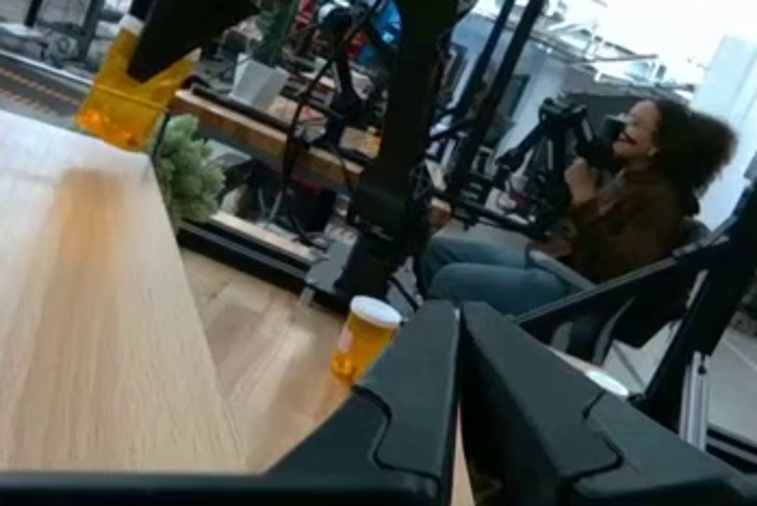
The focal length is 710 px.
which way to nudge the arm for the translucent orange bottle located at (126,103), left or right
Left!
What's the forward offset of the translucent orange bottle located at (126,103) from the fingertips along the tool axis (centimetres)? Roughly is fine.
Roughly 30cm.
